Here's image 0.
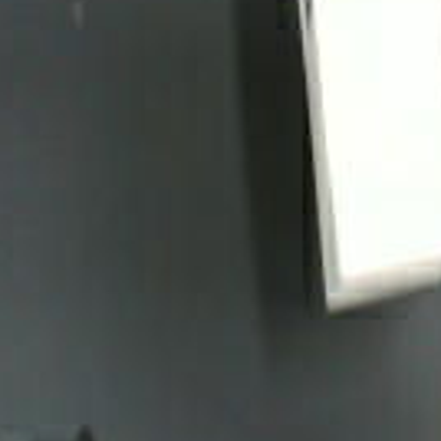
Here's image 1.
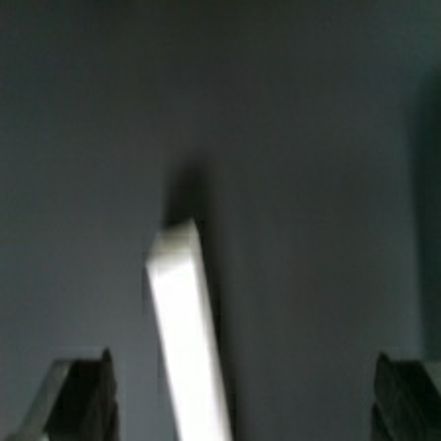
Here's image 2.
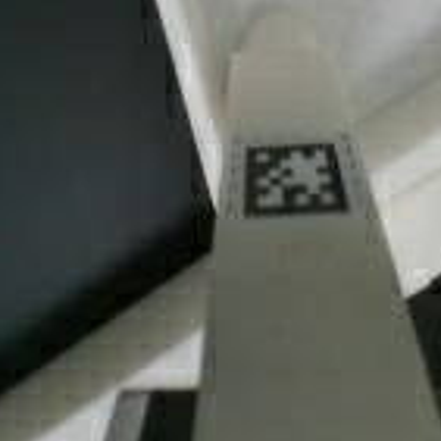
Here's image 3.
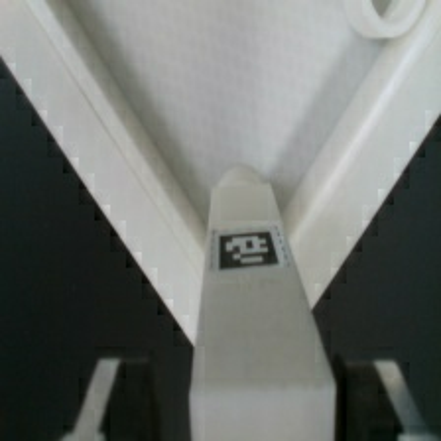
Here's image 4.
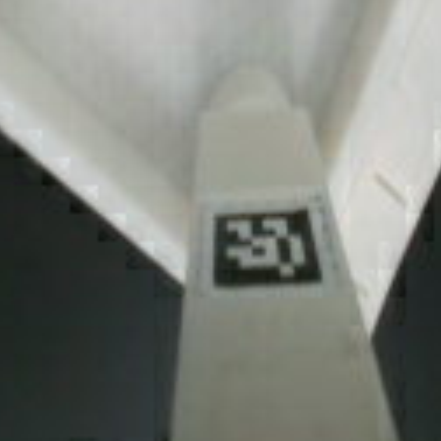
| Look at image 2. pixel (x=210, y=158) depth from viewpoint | 15.7 cm |
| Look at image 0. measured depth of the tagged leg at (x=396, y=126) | 11.3 cm |
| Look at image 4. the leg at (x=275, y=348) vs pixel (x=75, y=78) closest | the leg at (x=275, y=348) |
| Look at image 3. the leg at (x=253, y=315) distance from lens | 8.4 cm |
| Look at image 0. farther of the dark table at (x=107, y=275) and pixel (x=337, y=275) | the dark table at (x=107, y=275) |
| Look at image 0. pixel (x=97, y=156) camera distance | 14.7 cm |
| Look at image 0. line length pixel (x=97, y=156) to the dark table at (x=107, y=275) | 1.9 cm |
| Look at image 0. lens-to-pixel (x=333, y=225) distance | 11.5 cm |
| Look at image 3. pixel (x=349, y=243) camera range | 16.9 cm |
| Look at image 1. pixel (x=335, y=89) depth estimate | 16.2 cm |
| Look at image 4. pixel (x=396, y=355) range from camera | 20.8 cm |
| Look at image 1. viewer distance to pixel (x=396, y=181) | 16.8 cm |
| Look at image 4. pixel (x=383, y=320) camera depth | 20.5 cm |
